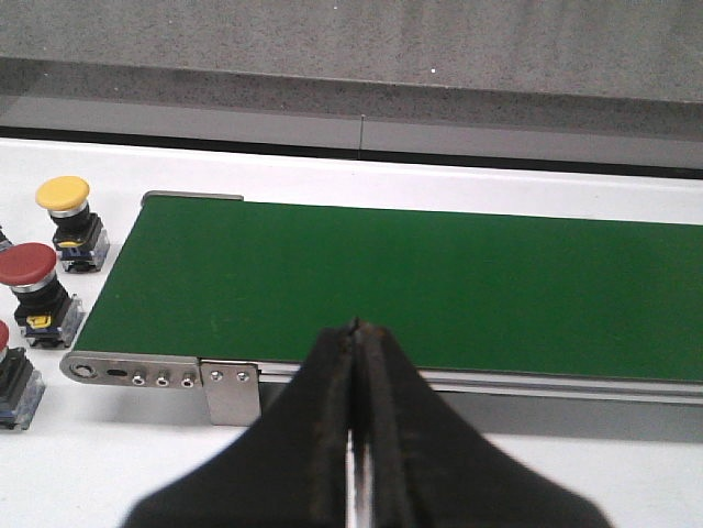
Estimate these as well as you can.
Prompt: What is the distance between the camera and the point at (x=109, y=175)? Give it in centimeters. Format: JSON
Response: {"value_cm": 55}

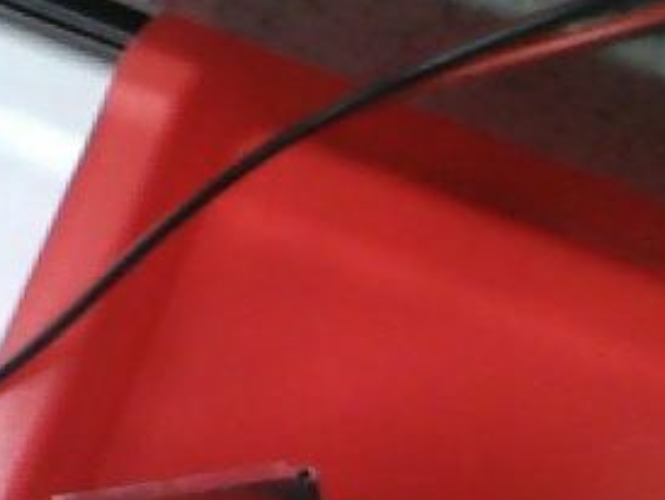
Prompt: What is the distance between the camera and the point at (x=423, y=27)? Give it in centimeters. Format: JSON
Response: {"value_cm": 17}

